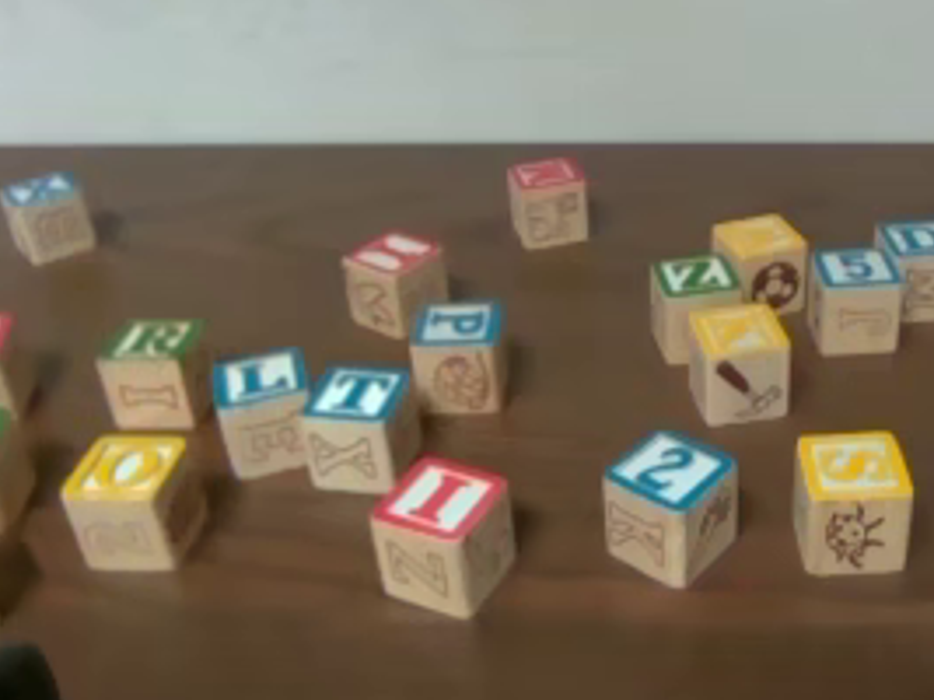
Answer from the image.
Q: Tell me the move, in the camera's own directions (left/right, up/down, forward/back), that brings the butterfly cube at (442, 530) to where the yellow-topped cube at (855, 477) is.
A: 11.7 cm right, 1.3 cm up, 1.1 cm forward
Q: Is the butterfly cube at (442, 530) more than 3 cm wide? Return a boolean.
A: true
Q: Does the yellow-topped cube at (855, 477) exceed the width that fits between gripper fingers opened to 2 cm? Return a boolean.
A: true
